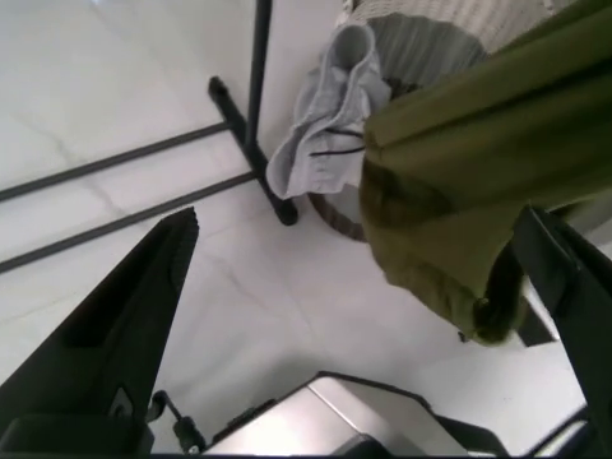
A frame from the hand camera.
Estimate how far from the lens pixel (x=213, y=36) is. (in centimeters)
110.0 centimeters
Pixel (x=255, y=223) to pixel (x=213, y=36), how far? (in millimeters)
553 millimeters
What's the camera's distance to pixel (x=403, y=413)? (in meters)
0.555 meters
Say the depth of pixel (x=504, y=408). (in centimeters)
84.2 centimeters
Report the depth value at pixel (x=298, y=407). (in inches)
21.0 inches
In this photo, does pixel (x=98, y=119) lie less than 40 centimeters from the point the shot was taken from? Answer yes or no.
No
